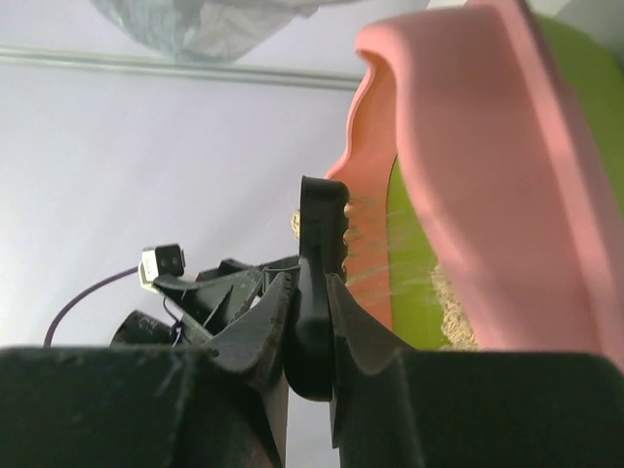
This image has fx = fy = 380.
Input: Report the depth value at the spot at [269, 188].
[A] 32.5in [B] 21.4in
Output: A
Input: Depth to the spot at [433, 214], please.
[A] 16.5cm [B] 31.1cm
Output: A
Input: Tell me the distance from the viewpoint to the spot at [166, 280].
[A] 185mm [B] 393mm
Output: B
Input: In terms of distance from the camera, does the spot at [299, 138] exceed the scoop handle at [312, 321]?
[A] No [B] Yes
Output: B
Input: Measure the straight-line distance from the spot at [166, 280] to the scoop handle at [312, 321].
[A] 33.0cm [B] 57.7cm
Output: A
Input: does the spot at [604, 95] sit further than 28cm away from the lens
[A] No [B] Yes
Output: A
